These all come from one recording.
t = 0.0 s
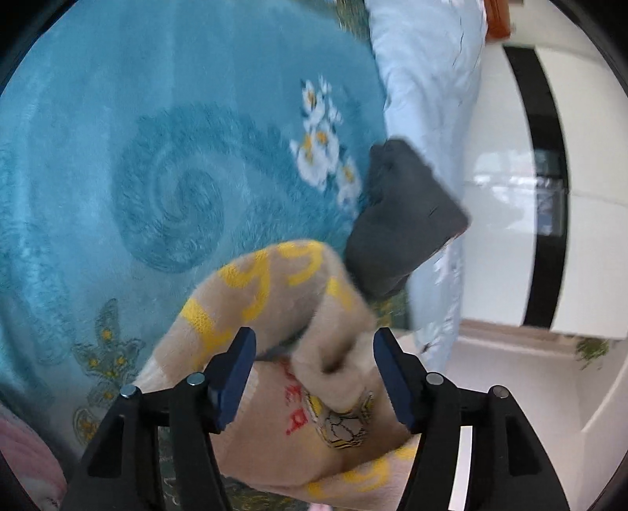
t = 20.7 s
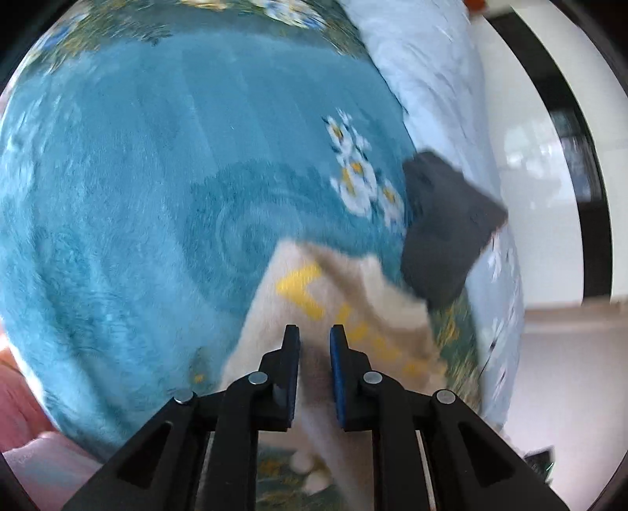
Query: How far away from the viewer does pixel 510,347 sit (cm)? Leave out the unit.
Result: 67.4
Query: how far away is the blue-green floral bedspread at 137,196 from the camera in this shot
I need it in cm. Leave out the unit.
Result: 16.4
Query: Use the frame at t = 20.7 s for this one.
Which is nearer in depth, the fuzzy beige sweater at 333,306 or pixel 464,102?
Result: fuzzy beige sweater at 333,306
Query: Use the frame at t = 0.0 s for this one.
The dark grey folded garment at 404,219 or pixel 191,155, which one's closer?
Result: pixel 191,155
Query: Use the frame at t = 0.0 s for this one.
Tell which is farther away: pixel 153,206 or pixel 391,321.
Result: pixel 391,321
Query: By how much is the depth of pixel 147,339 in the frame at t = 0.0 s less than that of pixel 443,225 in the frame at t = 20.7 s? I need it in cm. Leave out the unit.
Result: 14.6
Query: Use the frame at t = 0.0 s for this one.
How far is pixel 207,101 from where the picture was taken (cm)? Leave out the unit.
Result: 17.2
